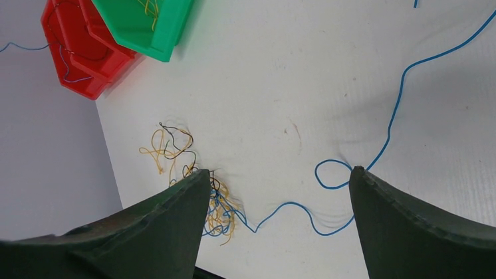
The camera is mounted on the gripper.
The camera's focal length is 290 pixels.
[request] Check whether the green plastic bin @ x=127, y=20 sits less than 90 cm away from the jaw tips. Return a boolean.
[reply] true
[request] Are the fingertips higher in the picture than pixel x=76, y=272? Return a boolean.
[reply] true
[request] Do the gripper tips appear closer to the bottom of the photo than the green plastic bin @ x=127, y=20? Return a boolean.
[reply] true
